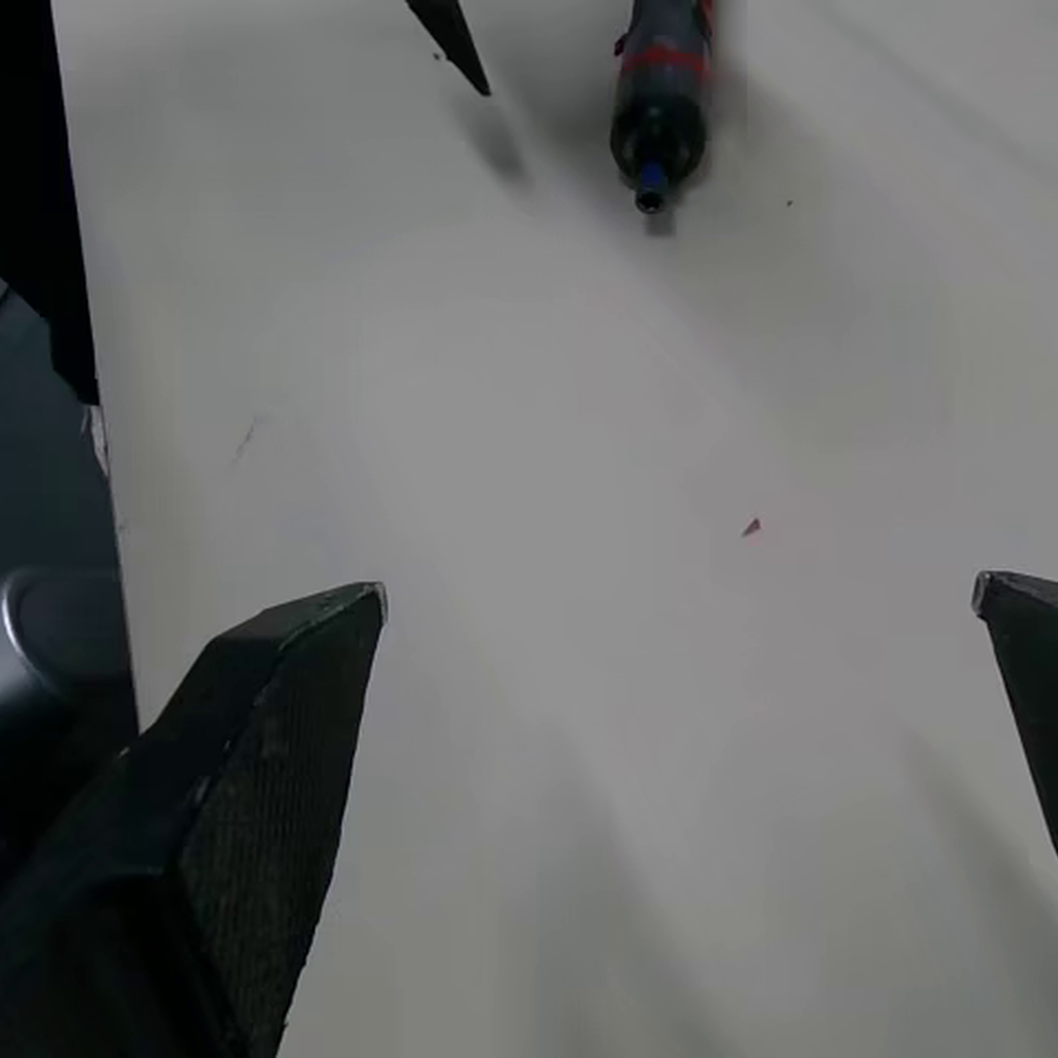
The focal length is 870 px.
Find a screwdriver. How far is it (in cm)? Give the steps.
Position in the image: (662, 89)
Edges: (613, 103), (708, 108)
Apparent size = sqrt((708 - 613)^2 + (108 - 103)^2) = 95 px
Physical size: about 3.2 cm
Distance = focal length * physical size / apparent size = 870 * 3.2 / 95 = 29.3 cm
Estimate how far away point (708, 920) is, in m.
0.167
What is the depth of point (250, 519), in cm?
24.7
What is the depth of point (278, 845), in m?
0.070
